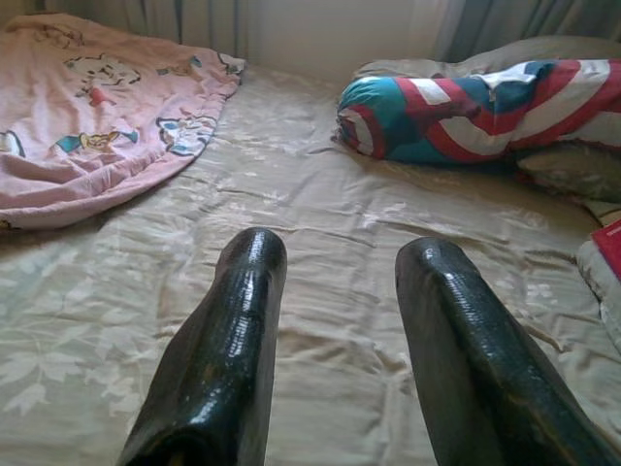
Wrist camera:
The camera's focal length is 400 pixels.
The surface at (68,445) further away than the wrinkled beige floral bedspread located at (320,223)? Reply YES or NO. NO
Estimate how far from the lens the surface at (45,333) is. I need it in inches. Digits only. 16.2
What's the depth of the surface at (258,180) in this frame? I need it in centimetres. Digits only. 77.1
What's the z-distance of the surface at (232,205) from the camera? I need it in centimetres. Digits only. 68.7
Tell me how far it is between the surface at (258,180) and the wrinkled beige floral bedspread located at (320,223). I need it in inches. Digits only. 6.6
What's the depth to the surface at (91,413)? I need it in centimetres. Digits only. 35.9
